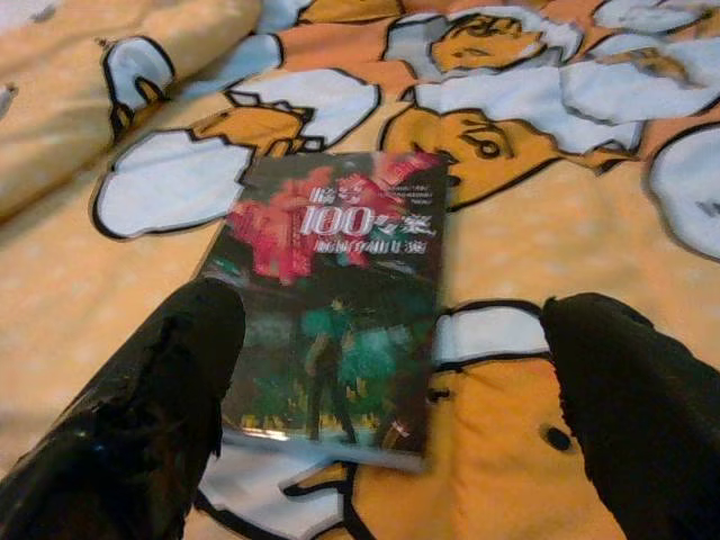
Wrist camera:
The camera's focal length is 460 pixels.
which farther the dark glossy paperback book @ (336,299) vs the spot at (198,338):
the dark glossy paperback book @ (336,299)
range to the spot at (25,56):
16.0 in
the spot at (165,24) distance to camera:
15.6 in
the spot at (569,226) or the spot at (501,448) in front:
the spot at (501,448)
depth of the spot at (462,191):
11.8 in
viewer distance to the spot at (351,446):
7.3 in
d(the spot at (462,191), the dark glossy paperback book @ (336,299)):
4.8 in
